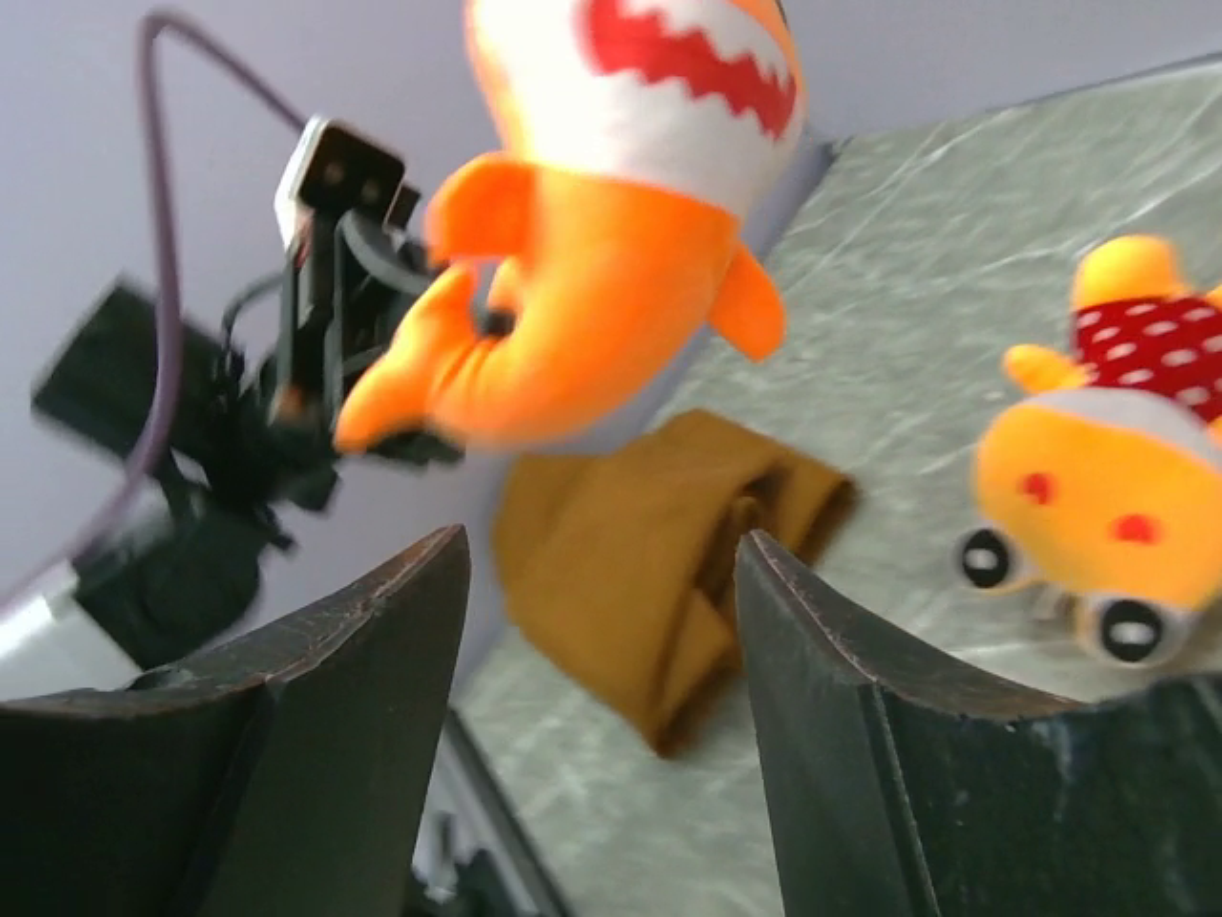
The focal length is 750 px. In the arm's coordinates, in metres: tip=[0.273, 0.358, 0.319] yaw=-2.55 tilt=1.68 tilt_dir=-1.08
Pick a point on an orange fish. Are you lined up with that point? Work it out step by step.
Orange fish: at (652, 115)
Where the gripper would land if lowered vertically: below the image
Gap right in the image ≈ 0.039 m
Gap up in the image ≈ 0.126 m
Image right, in the arm's axes = (cos(yaw), sin(yaw)) = (cos(-2.55), sin(-2.55)) = (-0.830, -0.558)
Image up, in the arm's axes = (-sin(yaw), cos(yaw)) = (0.558, -0.830)
Move = gap right × image right + gap up × image up = 0.039 × (-0.830, -0.558) + 0.126 × (0.558, -0.830) = (0.038, -0.126) m
Goal = tip + move = (0.273, 0.358) + (0.038, -0.126) = (0.311, 0.232) m
Distance to move = √(0.038² + (-0.126)²) = 0.132 m
Lined up (within 0.02 m)? 0.132 ≥ 0.02, so no
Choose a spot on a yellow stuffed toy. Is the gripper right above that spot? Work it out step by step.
Yellow stuffed toy: at (1096, 476)
Where the gripper would land if lowered vertically: below the image
Gap right in the image ≈ 0.077 m
Gap up in the image ≈ 0.134 m
Image right, in the arm's axes = (cos(yaw), sin(yaw)) = (cos(-2.55), sin(-2.55)) = (-0.830, -0.558)
Image up, in the arm's axes = (-sin(yaw), cos(yaw)) = (0.558, -0.830)
Move = gap right × image right + gap up × image up = 0.077 × (-0.830, -0.558) + 0.134 × (0.558, -0.830) = (0.011, -0.154) m
Goal = tip + move = (0.273, 0.358) + (0.011, -0.154) = (0.284, 0.204) m
Distance to move = √(0.011² + (-0.154)²) = 0.154 m
Lined up (within 0.02 m)? 0.154 ≥ 0.02, so no
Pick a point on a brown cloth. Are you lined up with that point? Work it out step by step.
Brown cloth: at (613, 545)
Where the gripper would land if lowered vertically: below the image
Gap right in the image ≈ -0.217 m
Gap up in the image ≈ 0.274 m
Image right, in the arm's axes = (cos(yaw), sin(yaw)) = (cos(-2.55), sin(-2.55)) = (-0.830, -0.558)
Image up, in the arm's axes = (-sin(yaw), cos(yaw)) = (0.558, -0.830)
Move = gap right × image right + gap up × image up = -0.217 × (-0.830, -0.558) + 0.274 × (0.558, -0.830) = (0.333, -0.106) m
Goal = tip + move = (0.273, 0.358) + (0.333, -0.106) = (0.606, 0.252) m
Distance to move = √(0.333² + (-0.106)²) = 0.349 m
Lined up (within 0.02 m)? 0.349 ≥ 0.02, so no
